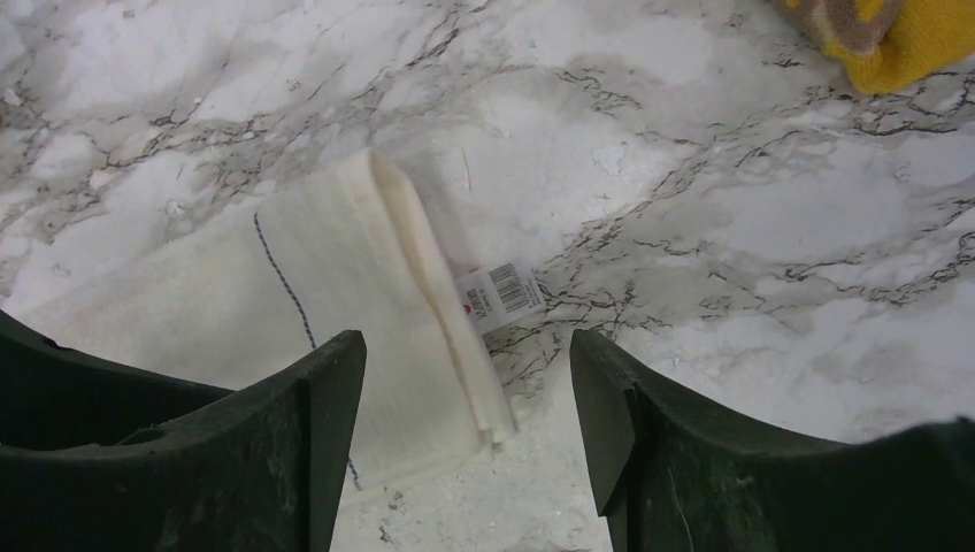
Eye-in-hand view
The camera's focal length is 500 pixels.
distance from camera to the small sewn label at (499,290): 25 centimeters.
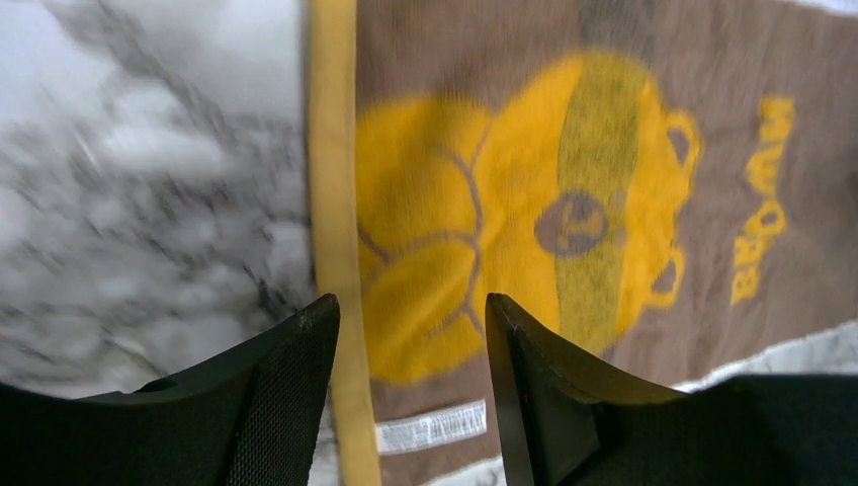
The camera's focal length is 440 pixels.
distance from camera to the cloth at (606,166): 22 centimeters.
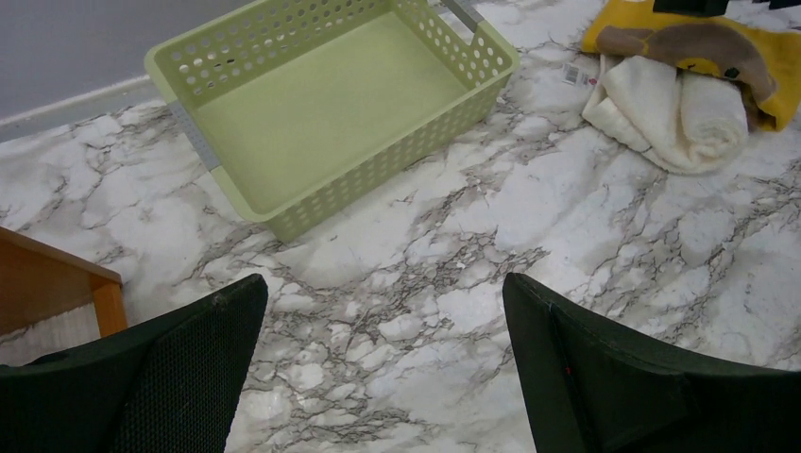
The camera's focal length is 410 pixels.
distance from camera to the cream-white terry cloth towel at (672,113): 42 centimeters.
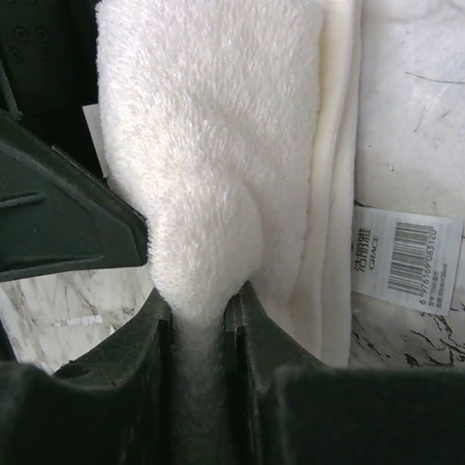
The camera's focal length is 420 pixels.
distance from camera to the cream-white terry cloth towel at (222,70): 12 centimeters.
